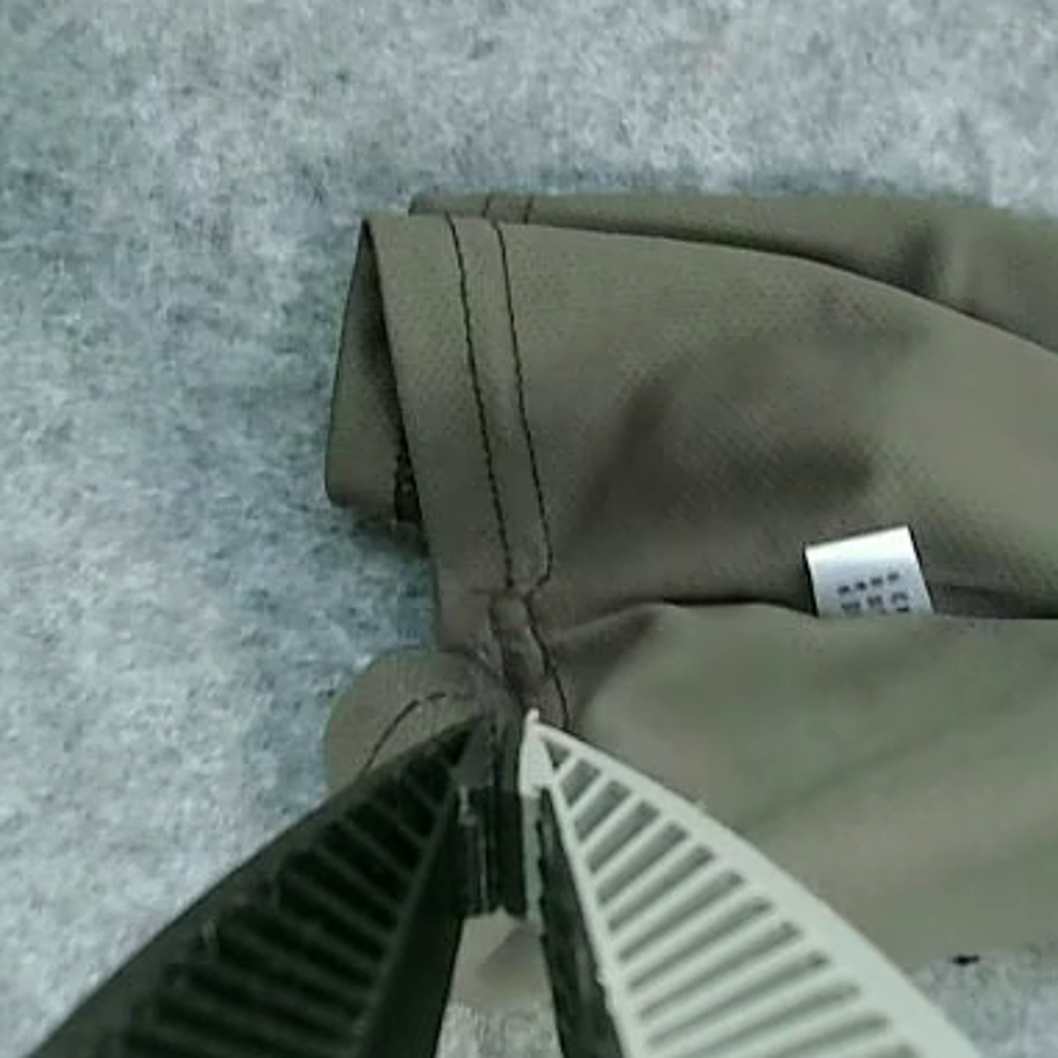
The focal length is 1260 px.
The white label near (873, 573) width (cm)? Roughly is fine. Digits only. 2
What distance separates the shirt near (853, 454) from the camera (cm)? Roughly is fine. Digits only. 20
